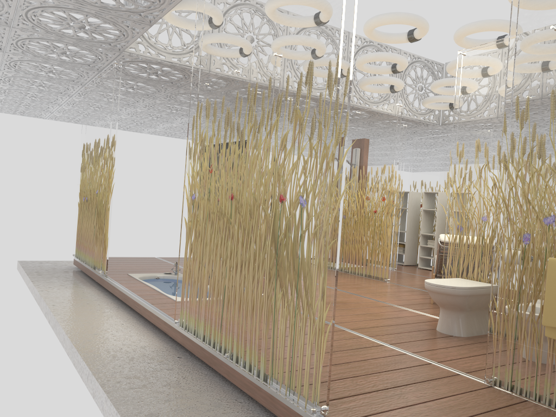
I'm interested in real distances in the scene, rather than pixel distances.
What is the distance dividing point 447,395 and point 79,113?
34.2 feet

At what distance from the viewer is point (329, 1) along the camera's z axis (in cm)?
231

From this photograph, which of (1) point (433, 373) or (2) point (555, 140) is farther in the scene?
(1) point (433, 373)

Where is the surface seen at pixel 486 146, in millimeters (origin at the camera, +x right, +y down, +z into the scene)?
(1881, -562, 4350)

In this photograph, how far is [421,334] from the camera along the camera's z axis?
157 inches

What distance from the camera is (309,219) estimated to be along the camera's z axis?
92.5 inches

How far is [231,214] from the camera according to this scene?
3.04m

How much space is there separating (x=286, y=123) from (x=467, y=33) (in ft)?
12.0

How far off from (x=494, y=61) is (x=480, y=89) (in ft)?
0.88

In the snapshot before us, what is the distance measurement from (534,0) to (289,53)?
146 centimetres

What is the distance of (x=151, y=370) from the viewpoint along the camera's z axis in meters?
3.18

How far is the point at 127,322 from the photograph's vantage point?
172 inches

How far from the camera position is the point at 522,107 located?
9.12 ft

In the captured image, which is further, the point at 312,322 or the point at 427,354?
the point at 427,354

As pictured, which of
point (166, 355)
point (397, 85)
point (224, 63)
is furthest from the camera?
point (397, 85)

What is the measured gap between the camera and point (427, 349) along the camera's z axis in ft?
11.7

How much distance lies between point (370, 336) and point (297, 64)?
7.52 ft

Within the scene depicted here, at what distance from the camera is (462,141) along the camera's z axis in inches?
180

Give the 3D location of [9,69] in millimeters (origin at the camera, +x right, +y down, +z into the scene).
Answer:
(-4129, -2133, 7404)

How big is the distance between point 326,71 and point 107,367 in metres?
2.34

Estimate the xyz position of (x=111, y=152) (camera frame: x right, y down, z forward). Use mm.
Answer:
(-2090, -703, 6027)

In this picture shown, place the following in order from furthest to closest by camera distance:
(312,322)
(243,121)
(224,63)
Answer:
(224,63)
(243,121)
(312,322)

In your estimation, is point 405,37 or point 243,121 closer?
point 243,121
